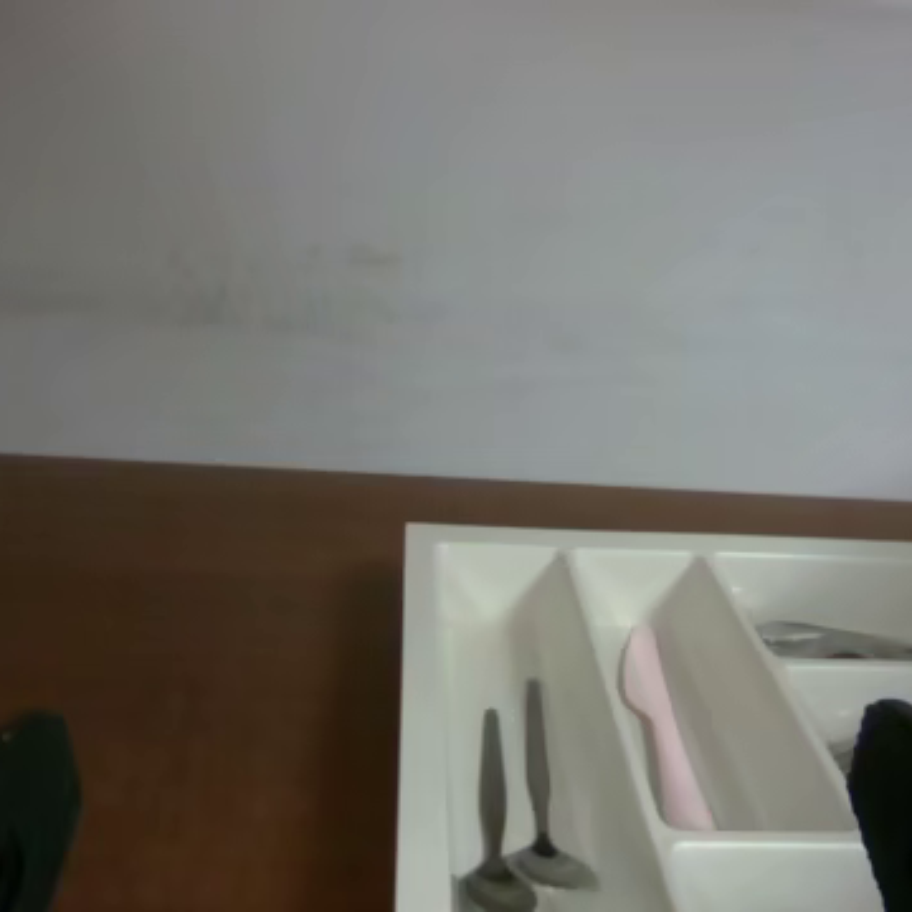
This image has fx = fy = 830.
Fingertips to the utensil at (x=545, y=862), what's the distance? Around 266 millimetres, I'd say.
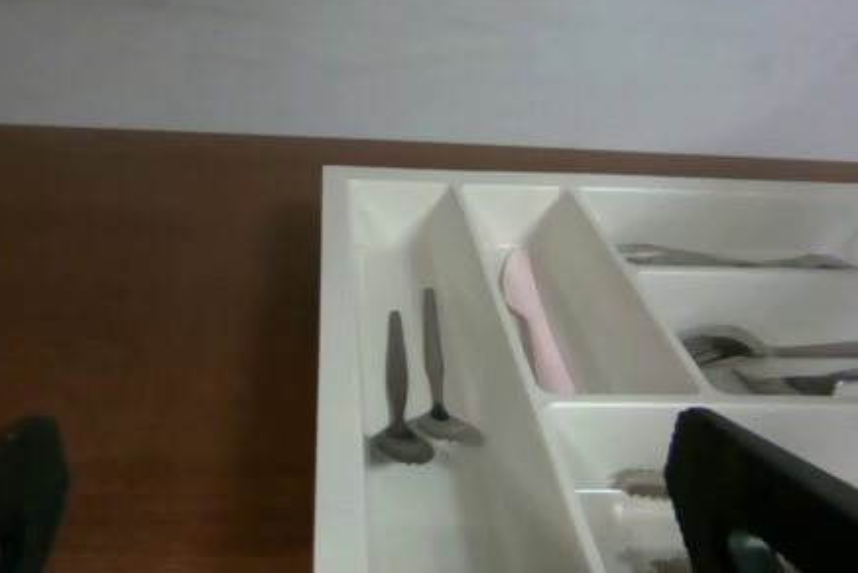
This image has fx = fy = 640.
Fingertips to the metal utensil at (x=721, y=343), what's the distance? Around 340 millimetres, I'd say.
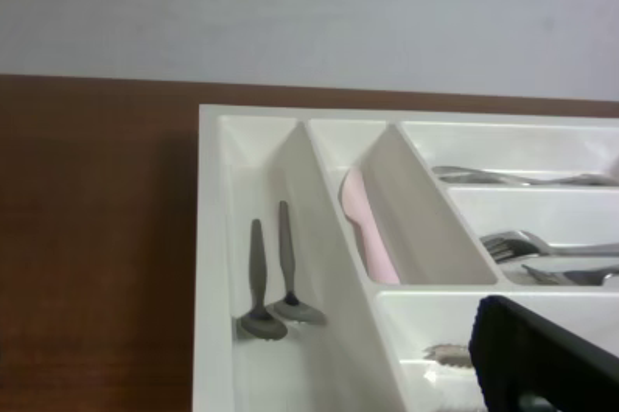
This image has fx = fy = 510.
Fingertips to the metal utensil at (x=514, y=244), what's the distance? Around 341 millimetres, I'd say.
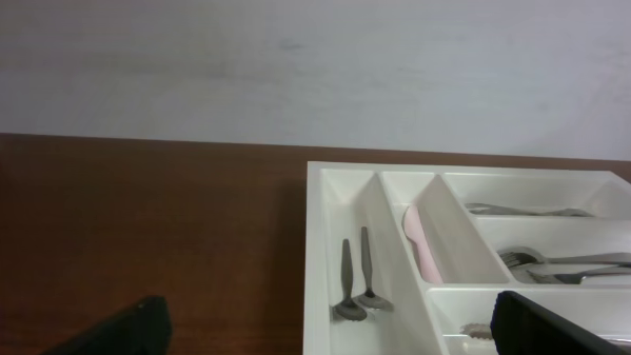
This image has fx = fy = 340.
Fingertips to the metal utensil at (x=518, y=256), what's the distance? Around 338 millimetres, I'd say.
